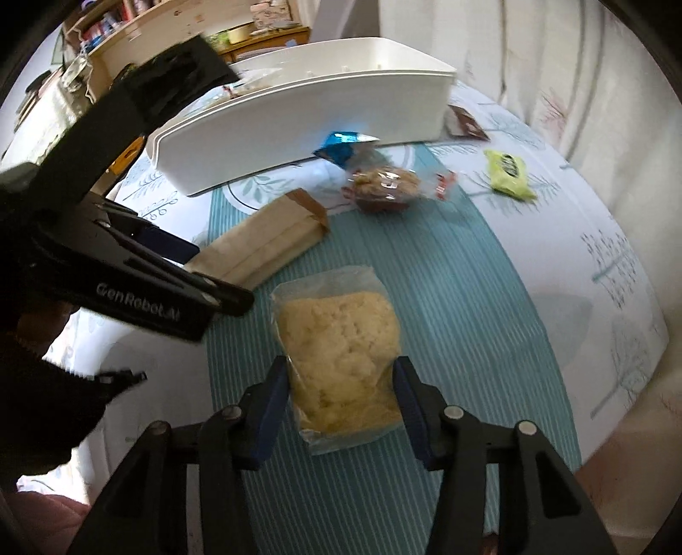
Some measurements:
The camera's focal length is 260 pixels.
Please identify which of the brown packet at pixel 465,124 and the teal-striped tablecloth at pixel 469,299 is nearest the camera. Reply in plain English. The teal-striped tablecloth is the nearer one.
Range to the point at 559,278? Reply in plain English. The point at 559,278 sits about 15.6 cm away.
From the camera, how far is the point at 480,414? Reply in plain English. I'd say 12.6 cm.
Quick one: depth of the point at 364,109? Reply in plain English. Close to 19.2 cm.
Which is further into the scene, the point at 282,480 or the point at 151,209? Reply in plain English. The point at 151,209, it's more distant.
